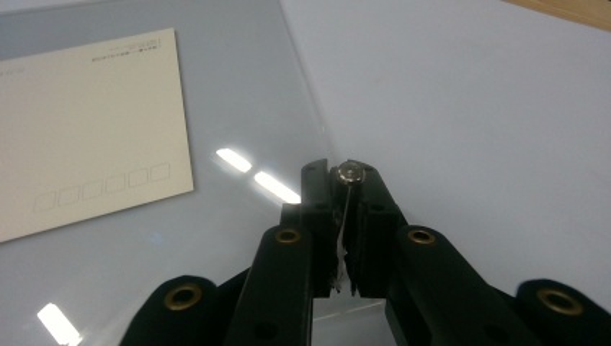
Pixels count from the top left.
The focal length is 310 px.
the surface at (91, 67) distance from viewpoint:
19.7 centimeters.
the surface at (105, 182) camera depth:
15.0 centimeters.
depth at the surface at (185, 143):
16.2 centimeters.
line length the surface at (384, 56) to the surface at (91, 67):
18.5 centimeters.
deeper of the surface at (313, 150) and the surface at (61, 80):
The surface at (61, 80).
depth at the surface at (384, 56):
19.7 centimeters.
